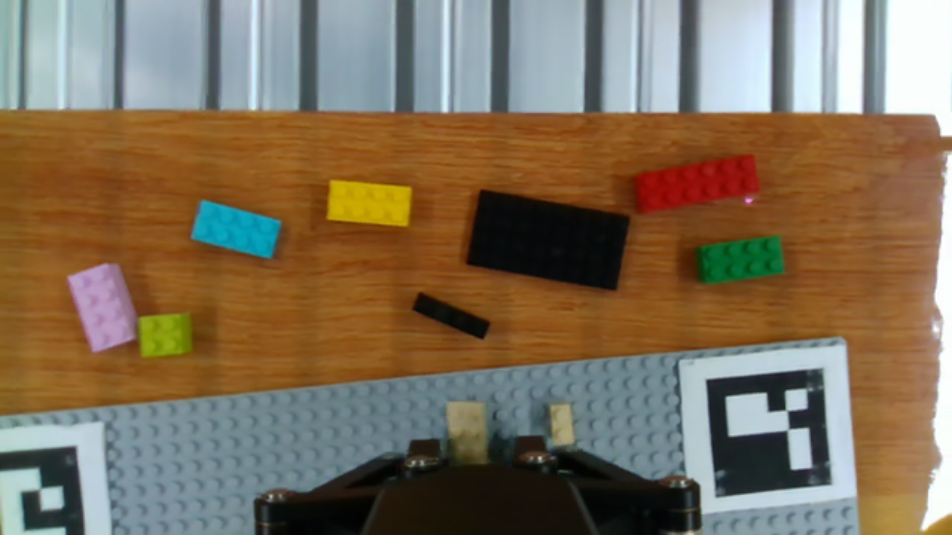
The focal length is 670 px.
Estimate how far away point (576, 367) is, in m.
0.281
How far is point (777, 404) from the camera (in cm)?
28.4
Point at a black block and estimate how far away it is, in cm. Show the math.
Position in the image: (540, 238)
Edge pixels: (473, 226), (622, 253)
Apparent size = √((622 − 473)² + (253 − 226)²) = 151 px
Physical size ≈ 6.3 cm
Depth = focal length × physical size ÷ apparent size = 670 × 6.3 ÷ 151 = 28.0 cm
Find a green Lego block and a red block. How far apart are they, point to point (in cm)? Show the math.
Green Lego block: at (748, 259), depth ≈ 27.5 cm
Red block: at (702, 183), depth ≈ 27.4 cm
Offset across the image ≈ 3.6 cm
Depth offset = 27.5 − 27.4 = 0.1 cm
Distance = √(offset across the image² + depth offset²) = √(3.6² + 0.1²) = 3.6 cm
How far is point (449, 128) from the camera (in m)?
0.283
